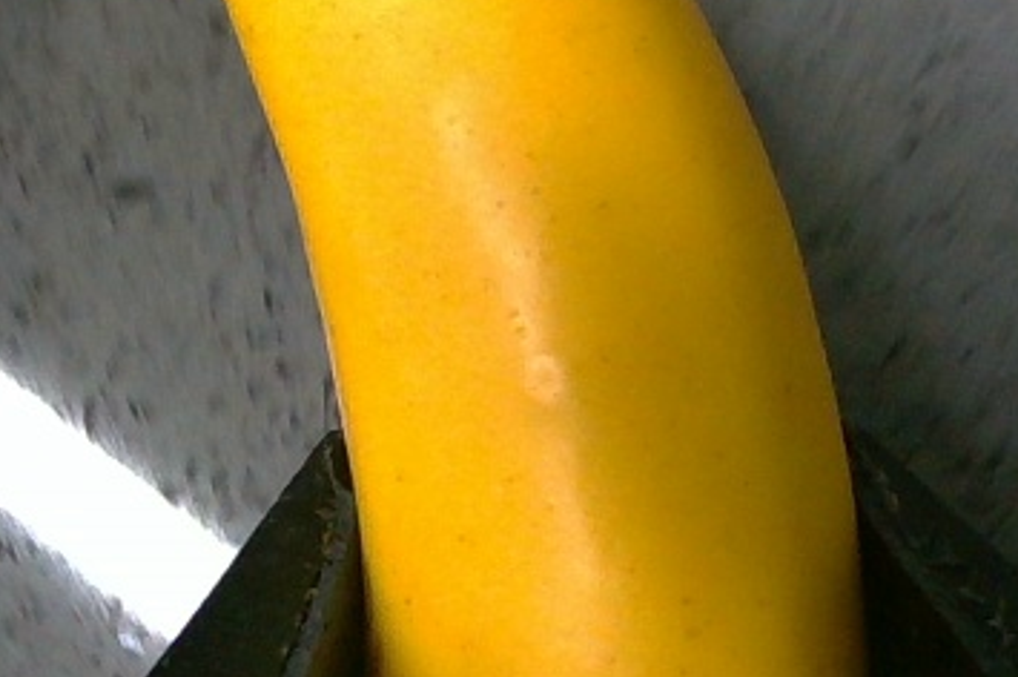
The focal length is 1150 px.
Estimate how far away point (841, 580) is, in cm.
7.5
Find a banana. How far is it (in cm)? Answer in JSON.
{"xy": [580, 360], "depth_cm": 7.2}
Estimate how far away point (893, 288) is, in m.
0.142
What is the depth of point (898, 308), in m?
0.141
